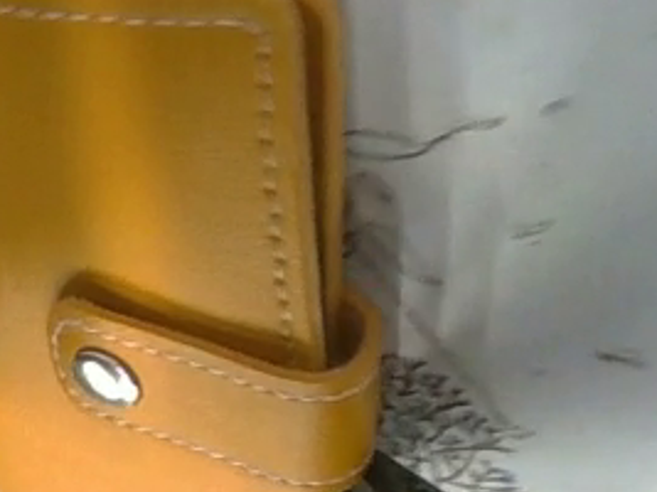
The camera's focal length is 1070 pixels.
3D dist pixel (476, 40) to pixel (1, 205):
0.057 m
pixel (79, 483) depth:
0.157 m
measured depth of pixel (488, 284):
0.123 m
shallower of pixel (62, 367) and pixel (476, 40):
pixel (476, 40)
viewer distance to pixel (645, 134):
0.104 m
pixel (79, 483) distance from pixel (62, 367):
0.029 m
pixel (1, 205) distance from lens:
0.123 m
